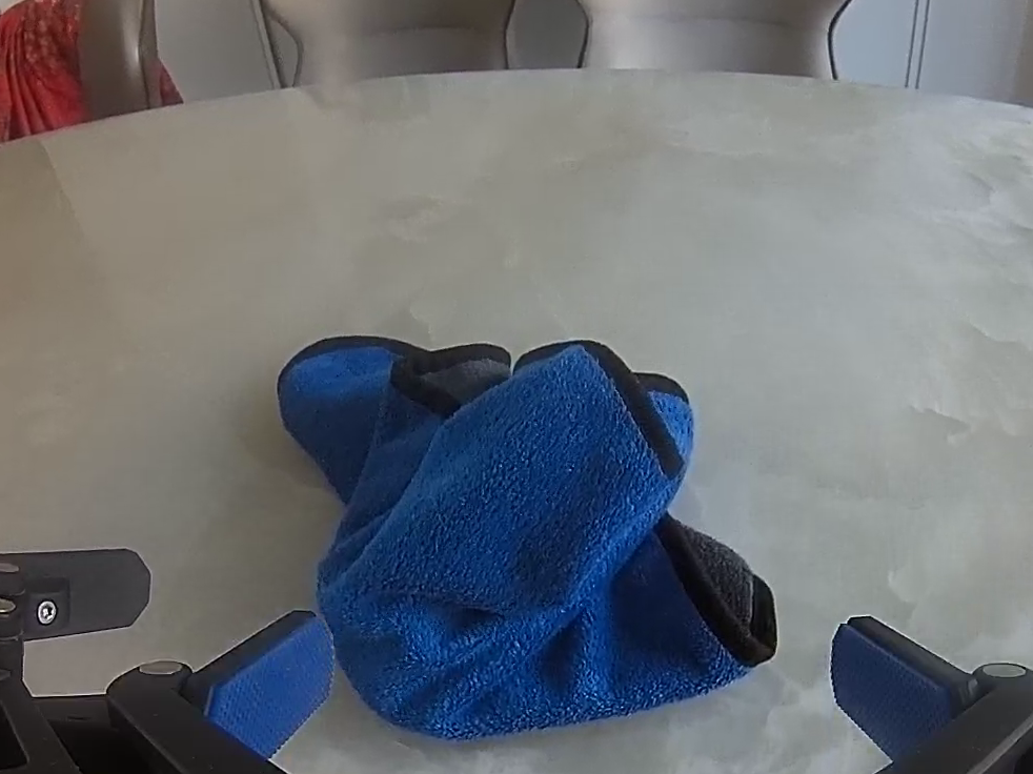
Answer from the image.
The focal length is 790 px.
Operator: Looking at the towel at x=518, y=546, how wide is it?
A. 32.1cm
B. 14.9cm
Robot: B
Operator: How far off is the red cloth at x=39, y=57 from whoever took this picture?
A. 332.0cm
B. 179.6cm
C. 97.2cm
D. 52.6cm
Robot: C
